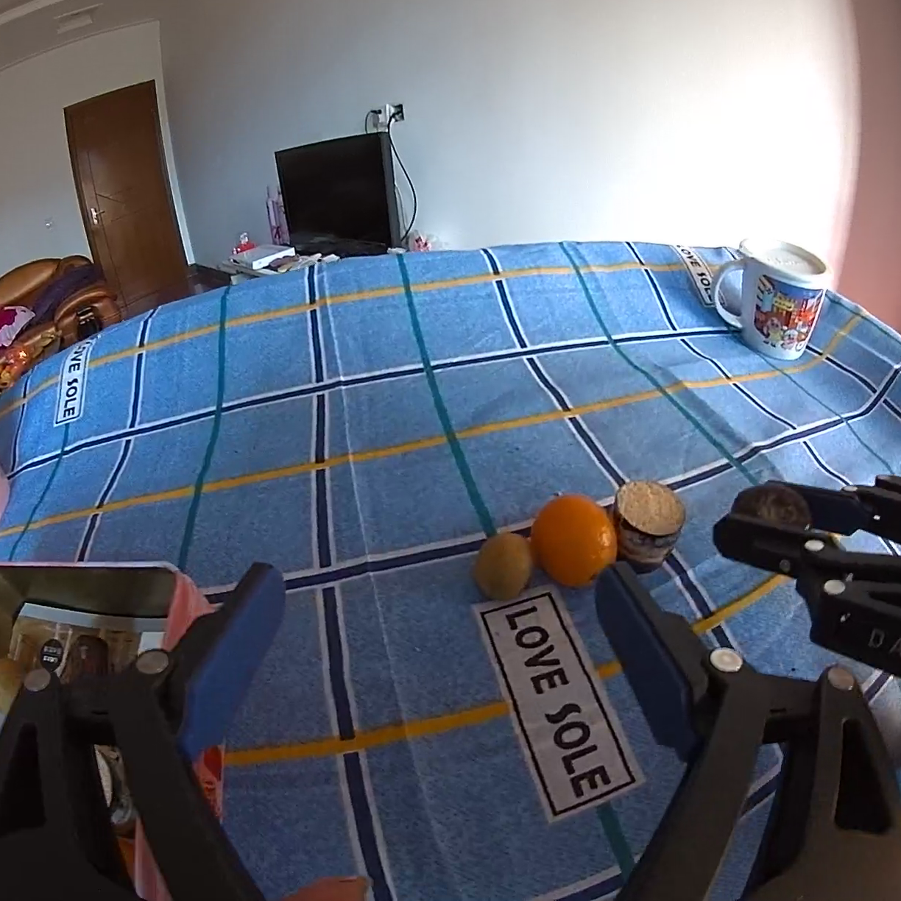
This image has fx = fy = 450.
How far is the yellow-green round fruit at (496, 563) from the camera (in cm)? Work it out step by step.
Real size: about 2.3 cm
Edges: (477, 557), (530, 575)
Apparent size = sqrt((530 - 477)^2 + (575 - 557)^2) = 56 px
Depth = focal length * real size / apparent size = 450 * 2.3 / 56 = 18.5 cm
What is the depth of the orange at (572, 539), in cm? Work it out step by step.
Real size: about 3.5 cm
Edges: (542, 566), (605, 511)
Apparent size = sqrt((605 - 542)^2 + (566 - 511)^2) = 84 px
Depth = focal length * real size / apparent size = 450 * 3.5 / 84 = 18.8 cm
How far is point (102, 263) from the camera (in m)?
2.93
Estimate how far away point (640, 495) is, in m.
0.18
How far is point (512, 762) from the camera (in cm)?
12.6
